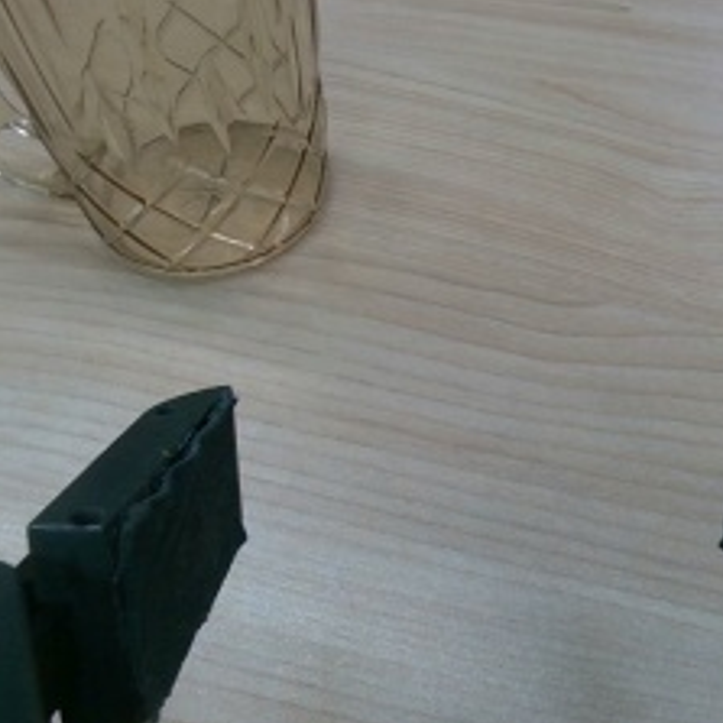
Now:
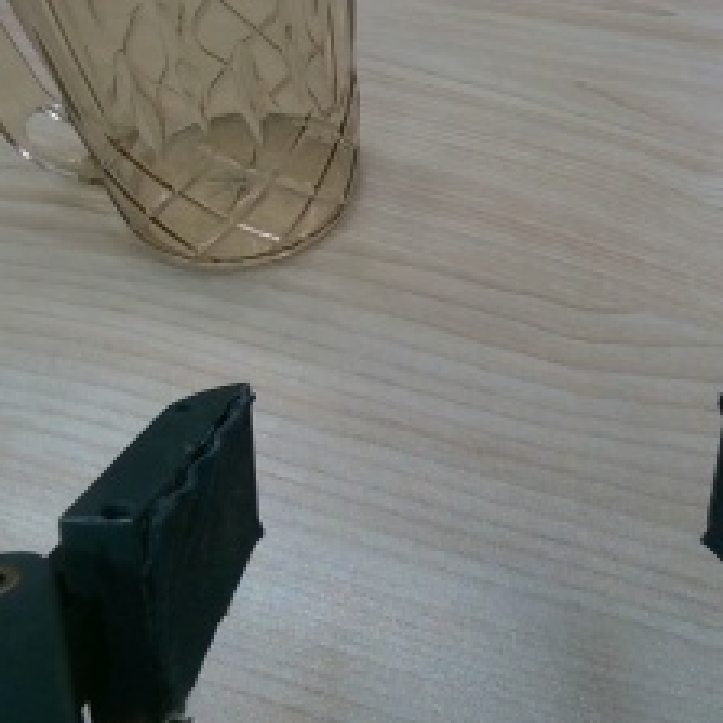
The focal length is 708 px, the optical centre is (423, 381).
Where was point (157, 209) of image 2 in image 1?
[130, 222]
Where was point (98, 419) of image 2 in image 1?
[81, 432]
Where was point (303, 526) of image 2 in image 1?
[287, 527]
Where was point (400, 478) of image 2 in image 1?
[381, 475]
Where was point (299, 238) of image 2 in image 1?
[273, 244]
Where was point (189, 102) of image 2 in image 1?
[157, 113]
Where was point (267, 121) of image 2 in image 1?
[234, 129]
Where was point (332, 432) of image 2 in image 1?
[313, 434]
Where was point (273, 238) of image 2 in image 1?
[247, 246]
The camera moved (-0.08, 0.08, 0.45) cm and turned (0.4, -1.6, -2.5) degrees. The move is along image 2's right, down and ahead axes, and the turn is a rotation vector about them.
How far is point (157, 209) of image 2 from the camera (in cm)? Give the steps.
Same point in image 1: (130, 222)
Lens distortion: small
Corrected for the turn = (130, 222) rotated by (-0.4, 1.6, 2.5) degrees = (160, 217)
Parallax in y = 217 − 209 = 8 px, too small to triangulate
Depth by eye ≈ 17.6 cm
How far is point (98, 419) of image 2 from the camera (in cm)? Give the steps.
Same point in image 1: (81, 432)
Lens distortion: small
Corrected for the turn = (81, 432) rotated by (-0.4, 1.6, 2.5) degrees = (103, 422)
Parallax in x = 103 − 98 = 5 px, too small to triangulate
Depth by eye ≈ 16.3 cm
